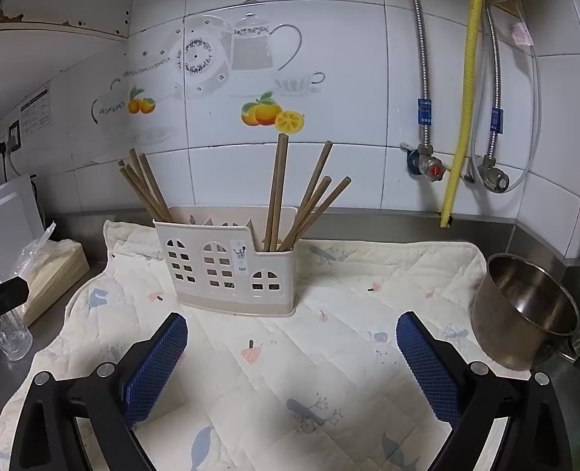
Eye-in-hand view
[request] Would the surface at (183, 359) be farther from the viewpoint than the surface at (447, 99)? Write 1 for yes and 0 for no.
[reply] 0
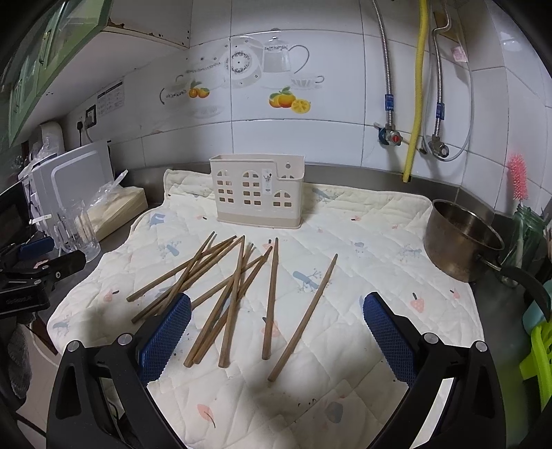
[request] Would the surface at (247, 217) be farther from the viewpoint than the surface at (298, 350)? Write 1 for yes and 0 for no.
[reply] 1
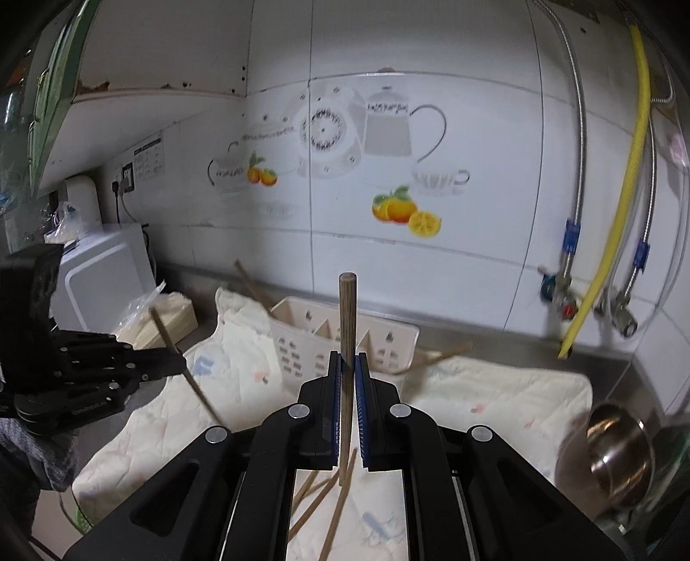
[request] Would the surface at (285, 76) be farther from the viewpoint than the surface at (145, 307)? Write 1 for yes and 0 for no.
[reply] 0
